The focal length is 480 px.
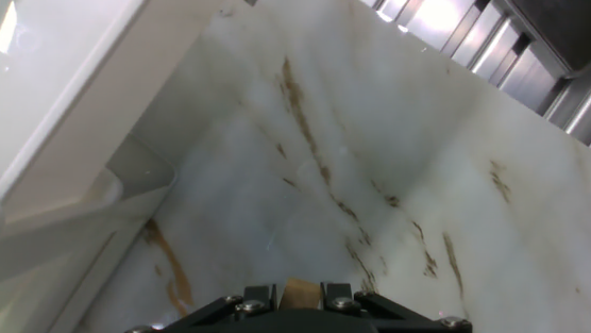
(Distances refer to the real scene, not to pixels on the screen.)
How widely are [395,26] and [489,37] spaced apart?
0.220ft

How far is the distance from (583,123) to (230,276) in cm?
27.8

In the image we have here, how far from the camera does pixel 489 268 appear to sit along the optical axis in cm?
34.7

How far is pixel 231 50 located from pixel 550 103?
233mm

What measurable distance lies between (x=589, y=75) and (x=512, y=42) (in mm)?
59

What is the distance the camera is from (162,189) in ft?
1.116

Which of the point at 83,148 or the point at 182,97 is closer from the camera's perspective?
the point at 83,148

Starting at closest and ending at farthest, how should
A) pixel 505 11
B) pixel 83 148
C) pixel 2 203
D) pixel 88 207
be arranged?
pixel 2 203 < pixel 83 148 < pixel 88 207 < pixel 505 11

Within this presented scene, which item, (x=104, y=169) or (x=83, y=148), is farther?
(x=104, y=169)

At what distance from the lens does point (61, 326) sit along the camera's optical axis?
360mm

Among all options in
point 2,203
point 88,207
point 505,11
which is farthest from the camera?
point 505,11

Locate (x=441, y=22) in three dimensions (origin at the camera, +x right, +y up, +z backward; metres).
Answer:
(0.105, 0.103, -0.342)

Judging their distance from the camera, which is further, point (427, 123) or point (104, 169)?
point (427, 123)

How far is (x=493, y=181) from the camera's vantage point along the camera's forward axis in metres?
0.343

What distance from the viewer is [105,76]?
179 millimetres

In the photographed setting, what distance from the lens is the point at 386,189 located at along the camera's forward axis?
34.9cm

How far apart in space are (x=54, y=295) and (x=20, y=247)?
0.147 metres

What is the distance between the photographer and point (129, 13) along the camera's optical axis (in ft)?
0.546

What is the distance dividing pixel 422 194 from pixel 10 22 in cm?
27.5

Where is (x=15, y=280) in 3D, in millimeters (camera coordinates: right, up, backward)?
(-130, -53, -227)

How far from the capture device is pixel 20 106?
9.92 inches

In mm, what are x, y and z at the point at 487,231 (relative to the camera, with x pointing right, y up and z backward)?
(139, -47, -345)

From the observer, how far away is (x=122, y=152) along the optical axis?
29.5 cm
